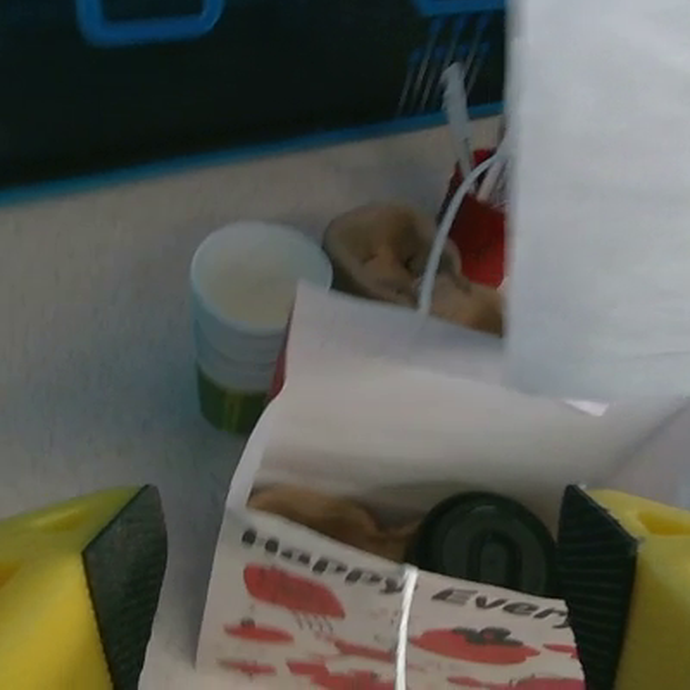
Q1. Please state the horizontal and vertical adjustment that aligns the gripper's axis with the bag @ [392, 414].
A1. 1.7 centimetres right, then 16.4 centimetres down

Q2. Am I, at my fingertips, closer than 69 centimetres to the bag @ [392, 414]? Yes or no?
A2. Yes

